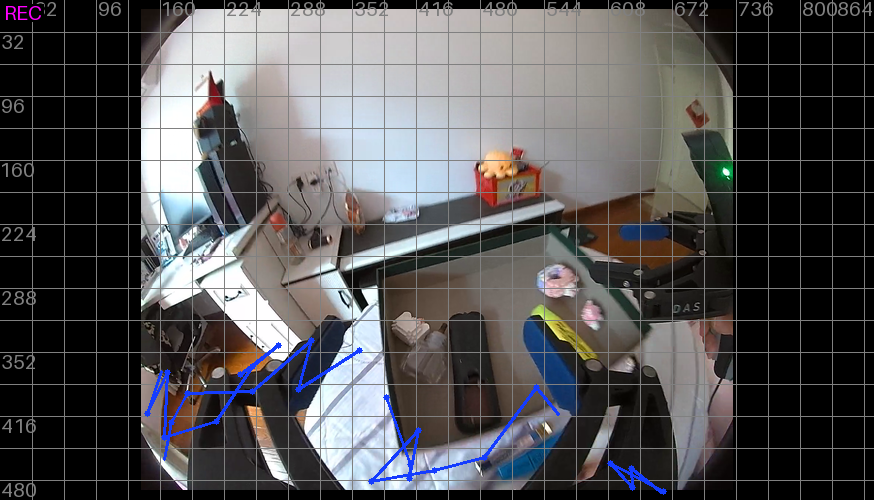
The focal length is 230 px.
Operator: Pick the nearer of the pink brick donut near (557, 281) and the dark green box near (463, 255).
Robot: pink brick donut
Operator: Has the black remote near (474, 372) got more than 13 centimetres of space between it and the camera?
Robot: yes
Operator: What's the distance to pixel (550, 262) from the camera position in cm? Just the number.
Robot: 33.9
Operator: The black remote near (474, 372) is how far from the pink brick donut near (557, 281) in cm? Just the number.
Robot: 16.5
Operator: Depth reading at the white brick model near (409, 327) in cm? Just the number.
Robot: 25.8
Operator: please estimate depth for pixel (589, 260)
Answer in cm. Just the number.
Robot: 25.6
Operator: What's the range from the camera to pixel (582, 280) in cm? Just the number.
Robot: 27.7
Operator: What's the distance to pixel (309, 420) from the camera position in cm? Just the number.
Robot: 19.1
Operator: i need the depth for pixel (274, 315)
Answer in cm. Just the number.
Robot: 78.5
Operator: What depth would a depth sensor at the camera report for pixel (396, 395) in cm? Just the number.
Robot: 17.6
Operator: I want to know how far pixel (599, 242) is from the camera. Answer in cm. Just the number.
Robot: 141.1
